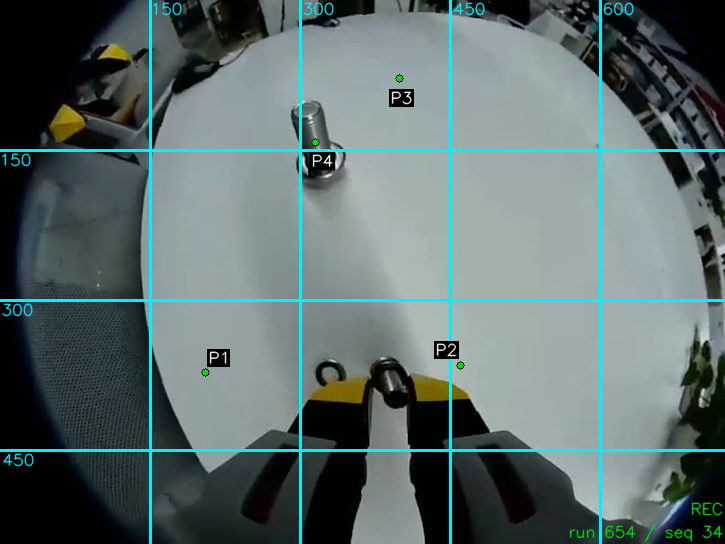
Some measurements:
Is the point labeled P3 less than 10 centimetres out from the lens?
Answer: no
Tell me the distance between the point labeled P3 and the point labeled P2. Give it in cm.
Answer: 29
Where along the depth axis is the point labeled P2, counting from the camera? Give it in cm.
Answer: 14
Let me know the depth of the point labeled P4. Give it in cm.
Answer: 13
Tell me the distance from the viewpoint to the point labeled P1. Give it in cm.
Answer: 13
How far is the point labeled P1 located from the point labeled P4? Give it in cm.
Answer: 18
